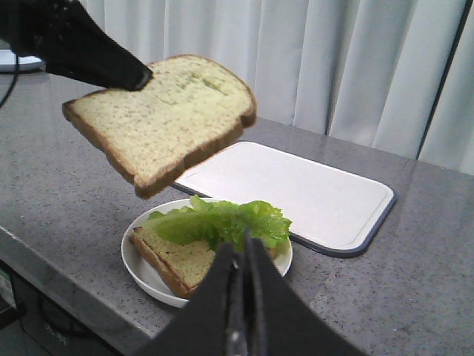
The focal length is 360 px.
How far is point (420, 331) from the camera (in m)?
0.339
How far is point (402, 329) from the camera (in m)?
0.340
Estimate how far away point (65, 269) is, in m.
0.371
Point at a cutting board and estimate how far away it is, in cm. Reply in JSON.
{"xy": [336, 208], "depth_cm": 52.2}
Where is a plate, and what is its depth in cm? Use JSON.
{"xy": [144, 274], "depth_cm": 36.8}
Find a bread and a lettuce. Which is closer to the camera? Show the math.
Bread: pixel (155, 131), depth ≈ 28.3 cm
Lettuce: pixel (216, 222), depth ≈ 40.5 cm
Compare the depths: 28.3 < 40.5
Closer to the camera: bread
